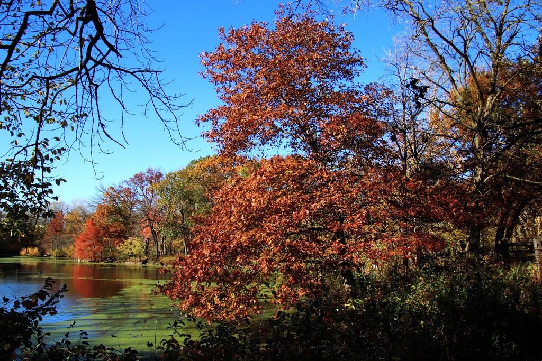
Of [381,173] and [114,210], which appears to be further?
[114,210]

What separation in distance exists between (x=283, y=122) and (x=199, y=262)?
3.32 m

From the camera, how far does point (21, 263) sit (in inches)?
1189

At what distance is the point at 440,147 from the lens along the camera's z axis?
10867mm

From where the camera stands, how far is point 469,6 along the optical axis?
349 inches

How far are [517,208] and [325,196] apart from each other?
7.42m

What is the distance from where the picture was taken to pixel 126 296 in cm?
1445

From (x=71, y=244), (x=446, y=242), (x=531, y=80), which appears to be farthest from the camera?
(x=71, y=244)

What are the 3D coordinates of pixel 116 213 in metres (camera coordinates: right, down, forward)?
(-15.47, 3.28, 36.84)

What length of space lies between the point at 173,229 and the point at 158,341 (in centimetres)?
2320

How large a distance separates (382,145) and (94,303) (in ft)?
36.3

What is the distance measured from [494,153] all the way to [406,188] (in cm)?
250

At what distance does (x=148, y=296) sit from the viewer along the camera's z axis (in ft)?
47.3

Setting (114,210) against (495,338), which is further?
(114,210)

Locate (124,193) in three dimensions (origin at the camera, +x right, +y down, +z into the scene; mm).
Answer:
(-15258, 1324, 38438)

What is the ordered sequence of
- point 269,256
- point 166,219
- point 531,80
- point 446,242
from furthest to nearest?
point 166,219 → point 531,80 → point 446,242 → point 269,256

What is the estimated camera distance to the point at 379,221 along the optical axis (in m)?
6.56

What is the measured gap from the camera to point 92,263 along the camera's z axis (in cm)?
3428

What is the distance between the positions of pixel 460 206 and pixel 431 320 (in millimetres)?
2421

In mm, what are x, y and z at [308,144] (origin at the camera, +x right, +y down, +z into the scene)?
(842, -813, 8203)

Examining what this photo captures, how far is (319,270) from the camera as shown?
22.2ft

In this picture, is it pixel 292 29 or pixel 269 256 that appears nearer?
pixel 269 256

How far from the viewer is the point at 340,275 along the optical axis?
872cm
